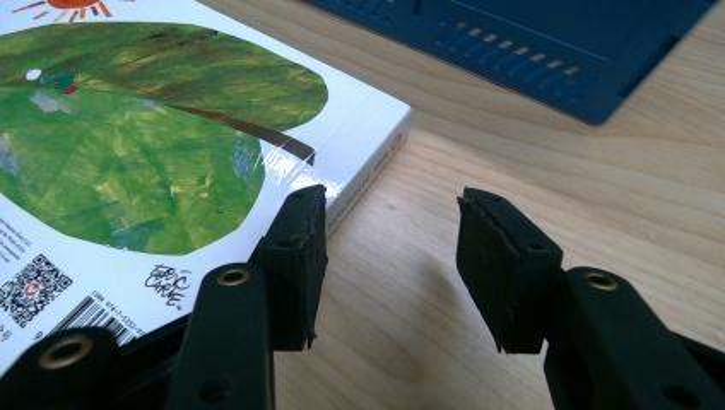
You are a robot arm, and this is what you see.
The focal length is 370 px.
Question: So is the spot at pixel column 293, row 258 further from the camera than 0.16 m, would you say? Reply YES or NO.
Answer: NO

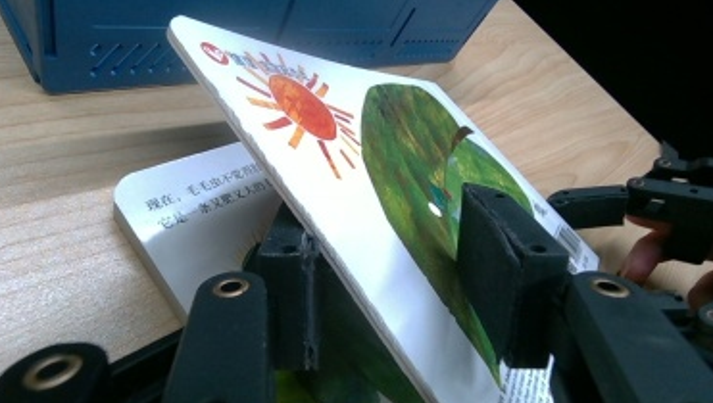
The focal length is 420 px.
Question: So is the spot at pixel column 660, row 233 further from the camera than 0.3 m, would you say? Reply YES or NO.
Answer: NO

